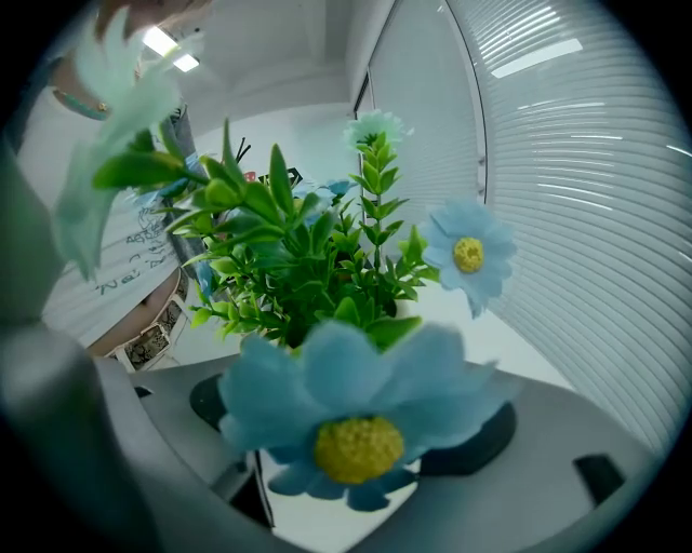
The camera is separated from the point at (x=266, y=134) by 1766mm.
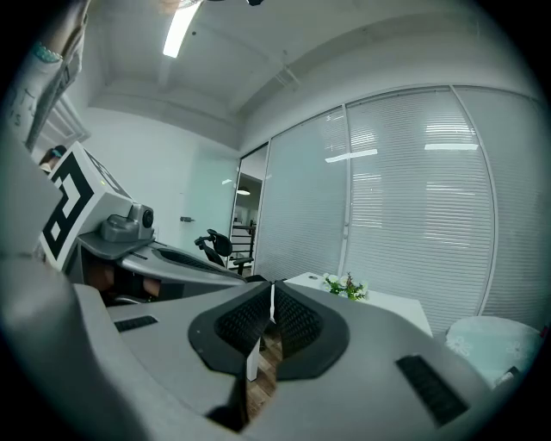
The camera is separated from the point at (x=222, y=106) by 2072mm.
